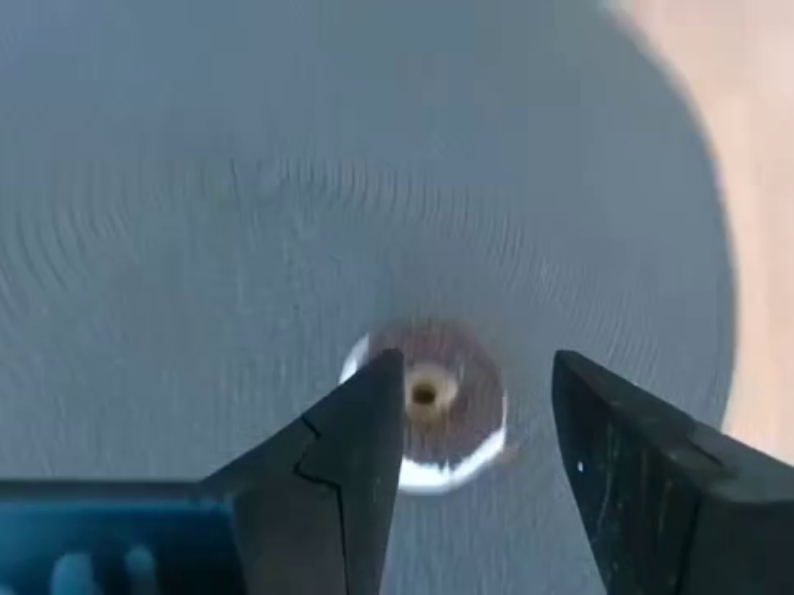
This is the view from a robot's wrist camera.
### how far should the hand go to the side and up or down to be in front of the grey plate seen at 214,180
left by 0.088 meters, up by 0.026 meters

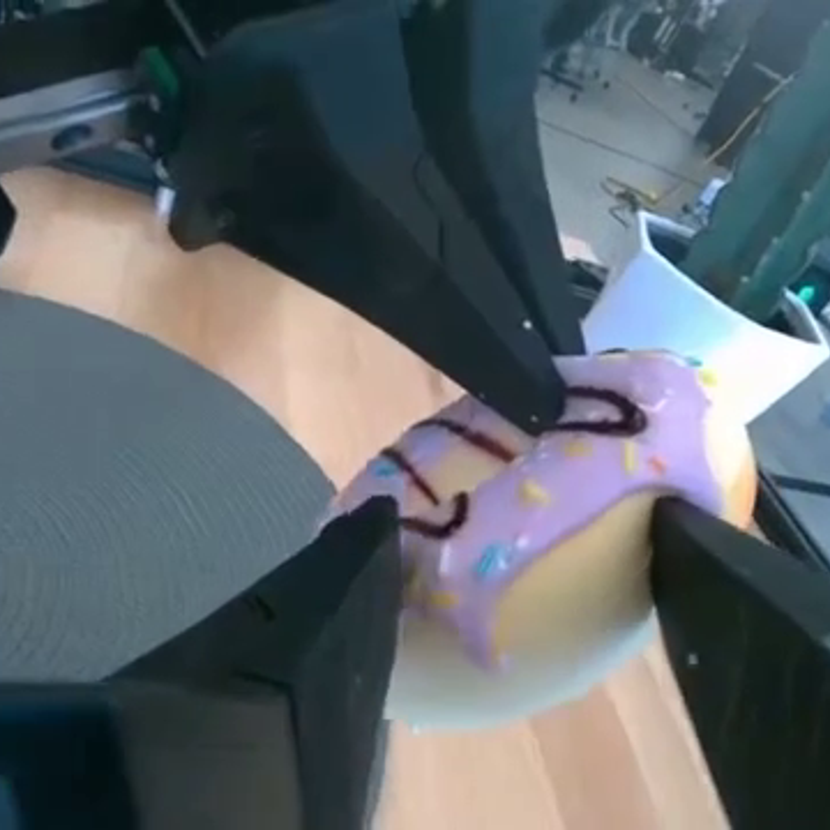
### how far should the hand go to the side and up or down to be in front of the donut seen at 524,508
right by 0.002 meters, up by 0.005 meters

